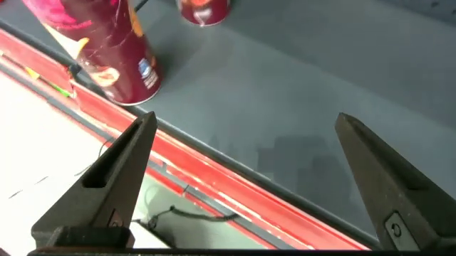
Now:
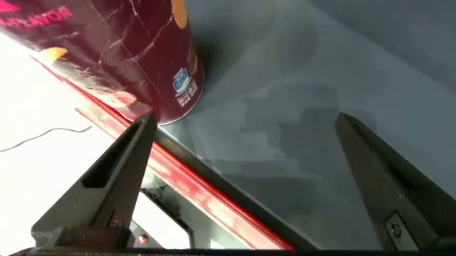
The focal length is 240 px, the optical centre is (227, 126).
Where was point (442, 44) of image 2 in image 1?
[311, 44]
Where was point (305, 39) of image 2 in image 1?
[228, 48]
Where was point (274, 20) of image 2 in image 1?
[208, 39]
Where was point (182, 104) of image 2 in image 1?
[147, 87]
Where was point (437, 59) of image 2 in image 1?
[309, 52]
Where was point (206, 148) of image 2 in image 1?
[167, 116]
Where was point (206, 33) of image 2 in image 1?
[165, 50]
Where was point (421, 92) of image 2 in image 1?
[301, 71]
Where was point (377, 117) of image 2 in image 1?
[274, 88]
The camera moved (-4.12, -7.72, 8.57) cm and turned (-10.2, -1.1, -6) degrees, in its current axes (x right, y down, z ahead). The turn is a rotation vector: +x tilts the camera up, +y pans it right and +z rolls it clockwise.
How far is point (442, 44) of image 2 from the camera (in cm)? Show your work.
Match in image 1: (311, 44)
Lens distortion: small
With the camera's turn undone = (311, 44) rotated by (10.2, 1.1, 6) degrees = (334, 3)
Parallax in x = 334 - 442 = -108 px
Pixels from centre = 334 - 227 = 107 px
Depth = (focal length · move right - pixels from centre · move ahead) / parallax = (240 · (-4.12) - 107 · 8.57) / (-108) = (-988.8 - 916.99) / (-108) = -1905.79 / (-108) = 17.6 cm
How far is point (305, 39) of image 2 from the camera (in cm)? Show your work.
Match in image 1: (228, 48)
Lens distortion: small
With the camera's turn undone = (228, 48) rotated by (10.2, 1.1, 6) degrees = (244, -2)
Parallax in x = 244 - 305 = -61 px
Pixels from centre = 244 - 227 = 17 px
Depth = (focal length · move right - pixels from centre · move ahead) / parallax = (240 · (-4.12) - 17 · 8.57) / (-61) = (-988.8 - 145.69) / (-61) = -1134.49 / (-61) = 18.6 cm
